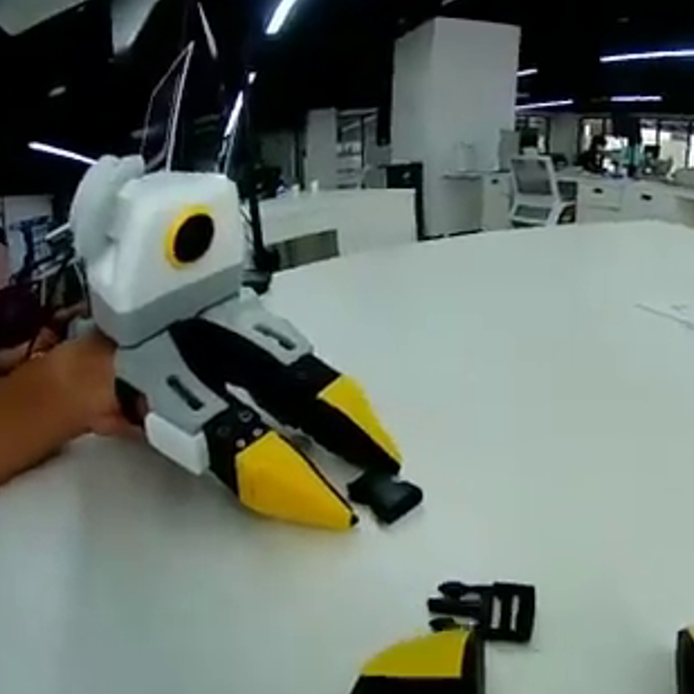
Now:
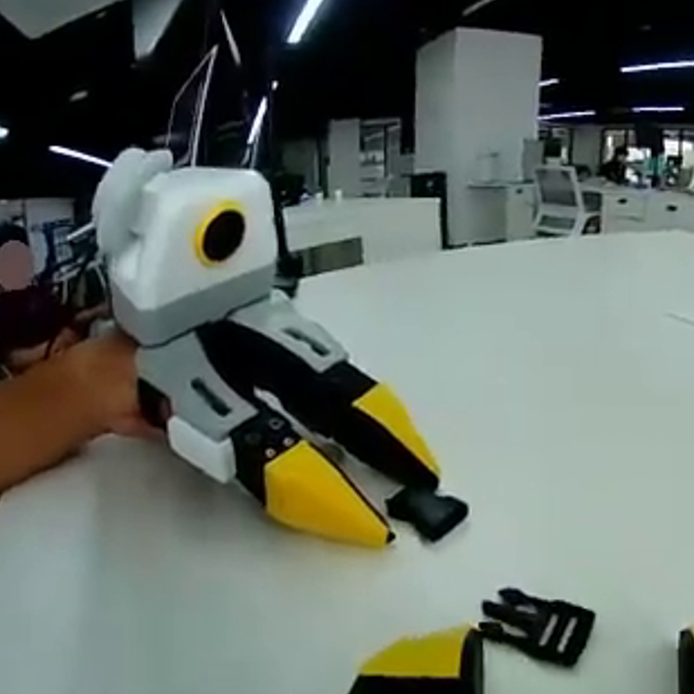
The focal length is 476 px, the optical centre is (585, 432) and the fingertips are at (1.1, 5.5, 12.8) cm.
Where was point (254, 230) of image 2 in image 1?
[223, 232]
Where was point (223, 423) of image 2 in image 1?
[197, 417]
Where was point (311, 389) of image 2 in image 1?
[278, 382]
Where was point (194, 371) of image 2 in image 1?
[169, 369]
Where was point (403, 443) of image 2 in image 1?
[365, 431]
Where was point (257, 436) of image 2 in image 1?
[227, 429]
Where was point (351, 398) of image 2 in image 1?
[316, 390]
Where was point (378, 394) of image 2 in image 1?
[341, 385]
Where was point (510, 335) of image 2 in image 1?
[477, 327]
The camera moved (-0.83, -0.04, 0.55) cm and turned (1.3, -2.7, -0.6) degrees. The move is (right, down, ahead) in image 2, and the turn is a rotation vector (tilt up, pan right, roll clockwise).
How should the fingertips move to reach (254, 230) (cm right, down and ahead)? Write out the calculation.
Match in image 1: (223, 232)
Lens distortion: too large to triangulate
Estimated depth ≈ 15.7 cm
Right of the camera ≈ -14.5 cm
Down from the camera ≈ -8.8 cm
From the fingertips = (right, down, depth) - fingertips = (-14.5, -8.8, 15.7) - (1.1, 5.5, 12.8) = (-15.6, -14.3, 2.9) cm
Between the fingers? no
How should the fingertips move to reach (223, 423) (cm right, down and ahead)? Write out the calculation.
Match in image 1: (197, 417)
Lens distortion: too large to triangulate
Estimated depth ≈ 14.1 cm
Right of the camera ≈ -13.6 cm
Down from the camera ≈ -0.3 cm
From the fingertips = (right, down, depth) - fingertips = (-13.6, -0.3, 14.1) - (1.1, 5.5, 12.8) = (-14.7, -5.8, 1.3) cm
Between the fingers? no
